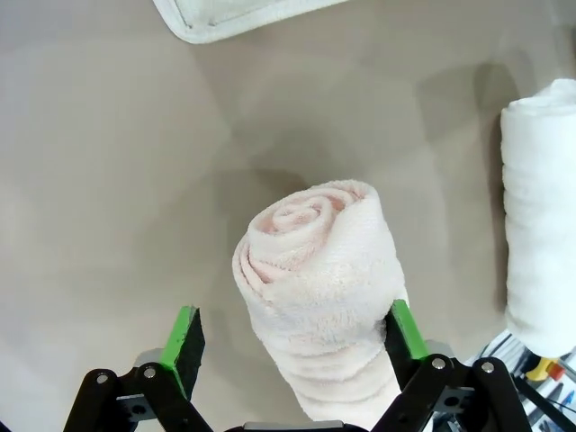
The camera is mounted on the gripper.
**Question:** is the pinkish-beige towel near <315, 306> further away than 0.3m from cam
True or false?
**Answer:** false

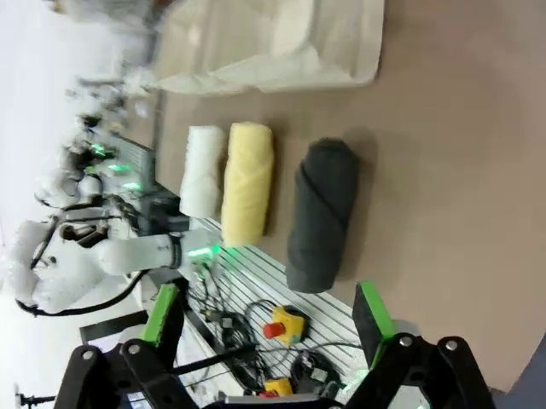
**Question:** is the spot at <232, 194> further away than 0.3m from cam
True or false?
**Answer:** true

